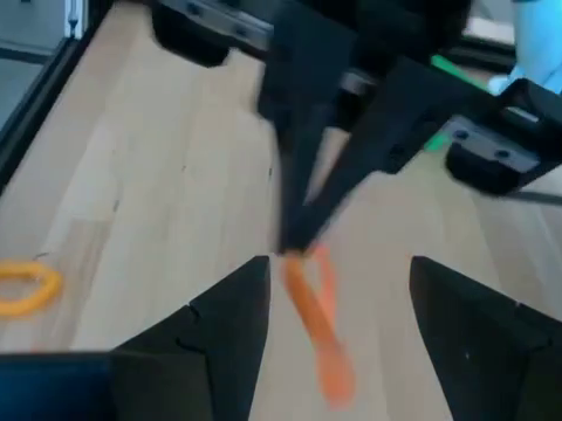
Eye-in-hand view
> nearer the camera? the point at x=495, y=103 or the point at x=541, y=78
point at x=495, y=103
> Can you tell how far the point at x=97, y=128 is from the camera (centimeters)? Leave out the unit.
40.9
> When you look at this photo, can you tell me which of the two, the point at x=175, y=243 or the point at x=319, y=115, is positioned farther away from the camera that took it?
point at x=175, y=243
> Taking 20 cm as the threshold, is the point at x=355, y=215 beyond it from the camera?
yes
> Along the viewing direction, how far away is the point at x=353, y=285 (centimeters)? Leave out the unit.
34.4
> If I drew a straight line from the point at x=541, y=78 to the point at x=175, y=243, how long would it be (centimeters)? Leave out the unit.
52.1
